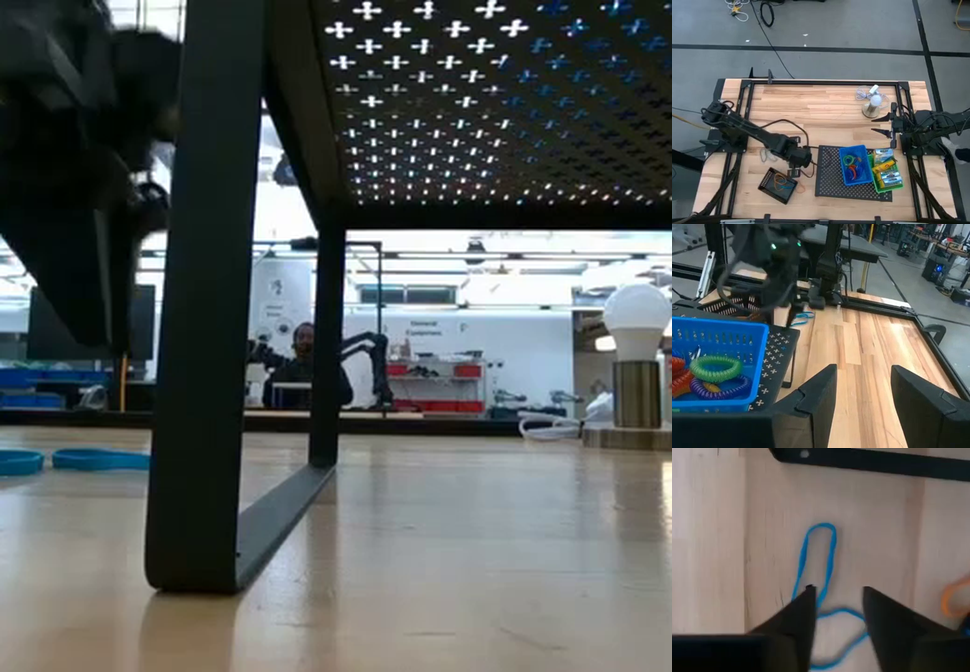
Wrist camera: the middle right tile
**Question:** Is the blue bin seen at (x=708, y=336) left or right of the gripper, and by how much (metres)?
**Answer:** 0.169 metres to the left

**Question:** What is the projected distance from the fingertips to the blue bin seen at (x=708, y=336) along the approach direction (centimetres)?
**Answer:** around 11.5 centimetres

